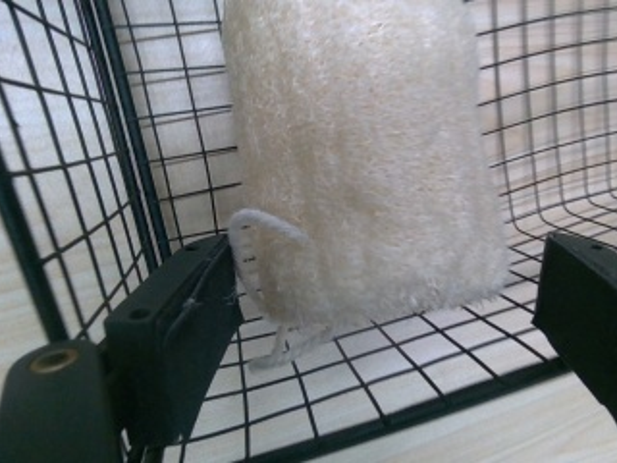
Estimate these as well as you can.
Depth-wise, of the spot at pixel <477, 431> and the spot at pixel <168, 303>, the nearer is the spot at pixel <168, 303>.
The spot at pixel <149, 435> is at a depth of 70 millimeters.
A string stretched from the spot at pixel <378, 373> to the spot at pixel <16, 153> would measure 149 millimeters.
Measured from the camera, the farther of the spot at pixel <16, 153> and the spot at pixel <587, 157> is the spot at pixel <587, 157>.
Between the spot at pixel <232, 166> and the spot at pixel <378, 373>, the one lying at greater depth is the spot at pixel <378, 373>.
